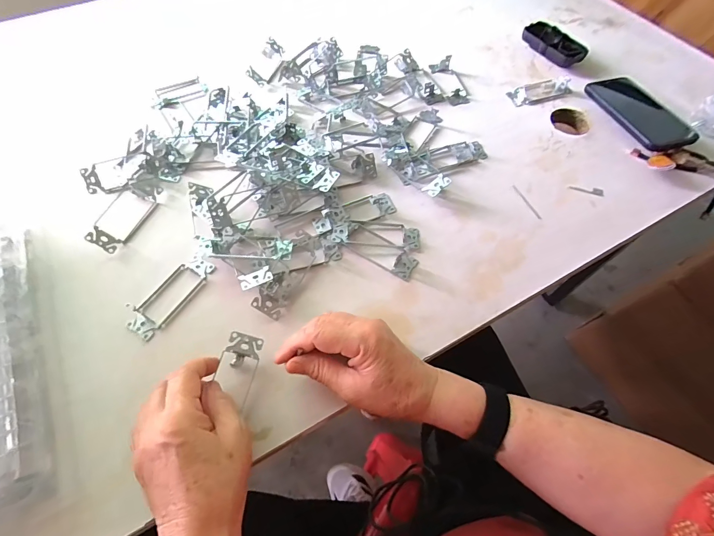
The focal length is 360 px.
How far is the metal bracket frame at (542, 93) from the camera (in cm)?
58.7
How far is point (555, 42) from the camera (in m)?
0.620
